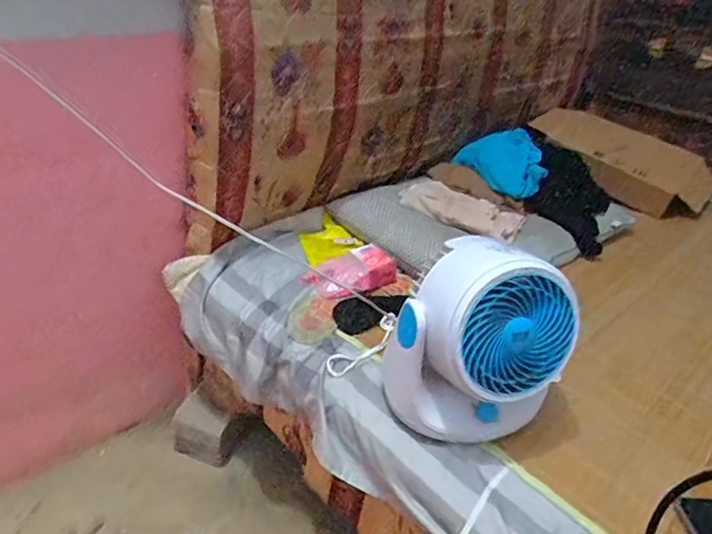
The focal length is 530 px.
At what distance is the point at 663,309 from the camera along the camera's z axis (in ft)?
3.826

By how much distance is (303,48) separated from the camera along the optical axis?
888mm

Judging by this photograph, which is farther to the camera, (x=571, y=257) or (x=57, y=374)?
(x=571, y=257)

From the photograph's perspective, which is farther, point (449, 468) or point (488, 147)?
point (488, 147)

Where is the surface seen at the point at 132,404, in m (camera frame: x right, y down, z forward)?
(-0.468, 0.287, 1.114)

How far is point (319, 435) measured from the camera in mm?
792

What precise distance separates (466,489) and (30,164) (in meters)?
0.761

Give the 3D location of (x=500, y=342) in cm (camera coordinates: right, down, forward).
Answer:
(17.4, 9.0, 66.2)

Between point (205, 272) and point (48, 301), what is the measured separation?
0.908 ft

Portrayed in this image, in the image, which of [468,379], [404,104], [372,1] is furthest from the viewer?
[404,104]

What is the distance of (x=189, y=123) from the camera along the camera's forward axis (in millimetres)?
871

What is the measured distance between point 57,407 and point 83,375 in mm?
80

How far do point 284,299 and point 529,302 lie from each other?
0.455 meters

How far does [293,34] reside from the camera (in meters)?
0.861

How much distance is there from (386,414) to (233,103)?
20.87 inches

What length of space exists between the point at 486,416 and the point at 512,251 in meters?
0.233

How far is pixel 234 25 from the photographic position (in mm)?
769

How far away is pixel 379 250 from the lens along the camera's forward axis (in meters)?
1.024

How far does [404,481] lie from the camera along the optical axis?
720 mm

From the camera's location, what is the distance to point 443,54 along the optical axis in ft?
4.056

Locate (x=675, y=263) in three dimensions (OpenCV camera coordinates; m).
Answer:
(0.713, -0.009, 1.234)

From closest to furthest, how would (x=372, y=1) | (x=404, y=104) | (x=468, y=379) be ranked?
1. (x=468, y=379)
2. (x=372, y=1)
3. (x=404, y=104)

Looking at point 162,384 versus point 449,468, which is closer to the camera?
point 449,468
